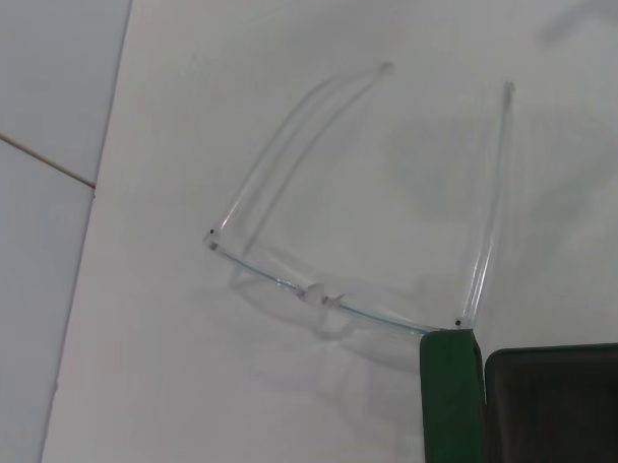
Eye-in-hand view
Between pixel 111,142 and pixel 337,300, which is nearer the lens? Reply in plain English.
Answer: In the comparison between pixel 337,300 and pixel 111,142, the closer to the camera is pixel 337,300.
How far would I have to move to get from pixel 337,300 to pixel 78,27 in a straight line? Reply in plain English.
Answer: The direct distance between pixel 337,300 and pixel 78,27 works out to 29.7 cm.
Compare the depth of pixel 377,385 and pixel 143,428. Which is farther? Reply in plain English.
Answer: Comparing pixel 143,428 and pixel 377,385, the more distant object is pixel 143,428.
Give me the range from the camera to pixel 157,355. Reply in plain English.
Answer: The depth of pixel 157,355 is 39.1 cm.
Find the distance between pixel 78,27 and the camera. Reply in plain English.
Answer: Seen from the camera, pixel 78,27 lies at a depth of 46.8 cm.
How much distance separates the camera from pixel 295,9? Reply in plain English.
Answer: Pixel 295,9 has a depth from the camera of 44.2 cm.
